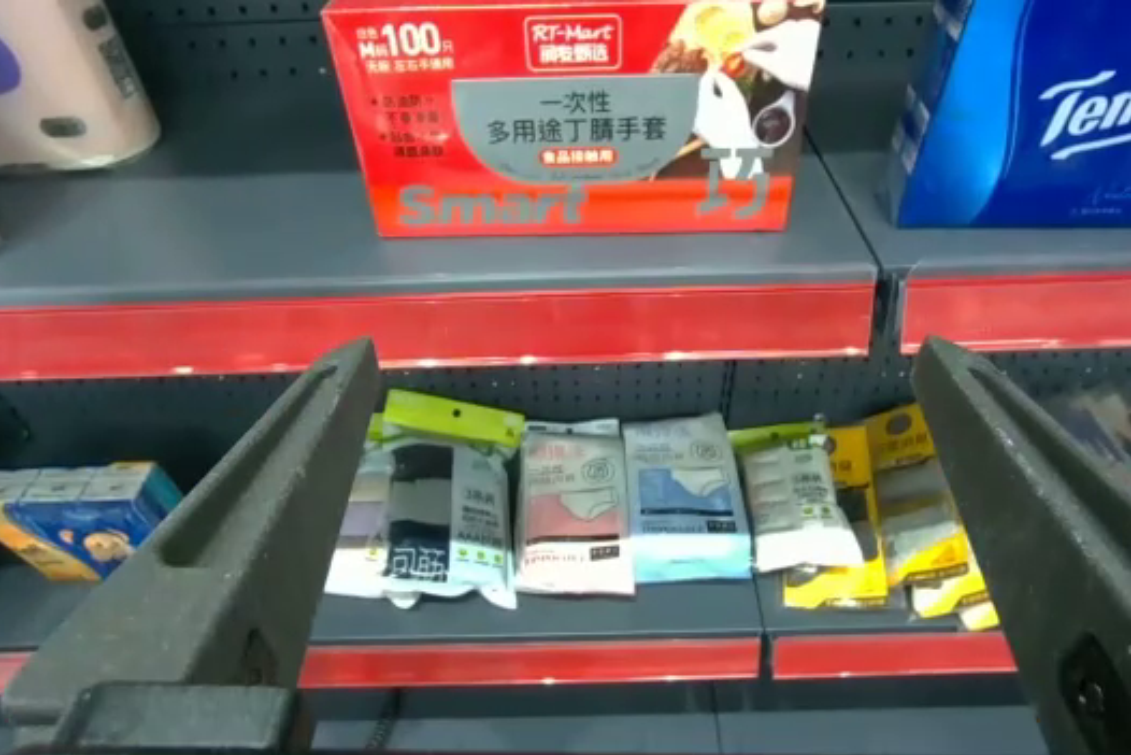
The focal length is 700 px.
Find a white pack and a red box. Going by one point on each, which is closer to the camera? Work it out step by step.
White pack: pixel (807, 538), depth ~ 72.3 cm
Red box: pixel (592, 117), depth ~ 36.4 cm
Compare the depths: 36.4 < 72.3
Closer to the camera: red box
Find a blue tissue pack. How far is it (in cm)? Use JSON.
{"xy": [1084, 104], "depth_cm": 35.5}
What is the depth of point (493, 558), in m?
0.714
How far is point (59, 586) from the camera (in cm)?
73.3
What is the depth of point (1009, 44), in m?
0.337
